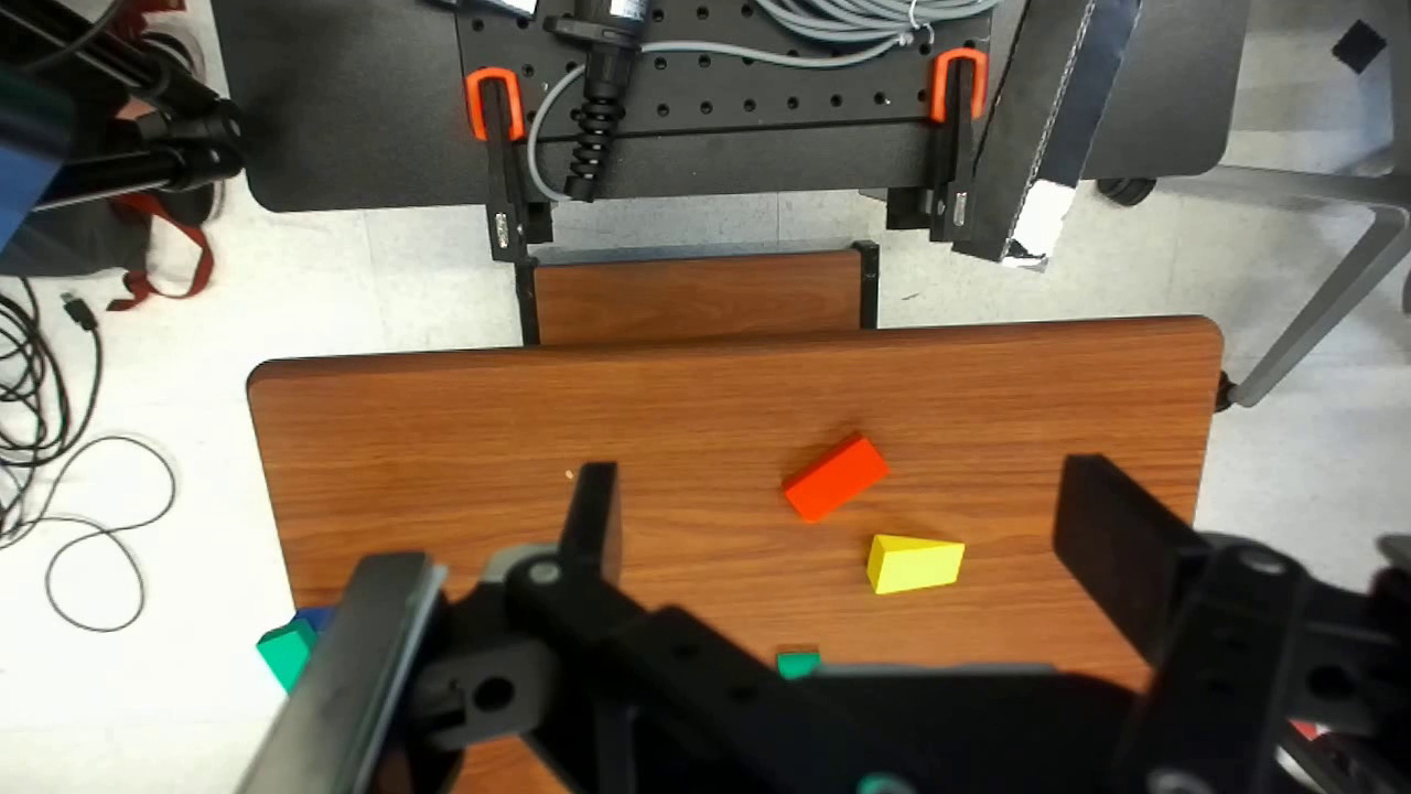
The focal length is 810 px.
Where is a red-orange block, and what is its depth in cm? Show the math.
Position in the image: (844, 472)
Edges: (794, 506), (876, 450)
Size in pixels = √((876 - 794)² + (506 - 450)²) = 99 px
Physical size ≈ 6.2 cm
Depth = focal length · physical size / size in pixels = 810 · 6.2 / 99 = 50.7 cm
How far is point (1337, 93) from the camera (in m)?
1.190
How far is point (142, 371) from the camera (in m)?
1.297
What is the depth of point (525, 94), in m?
0.470
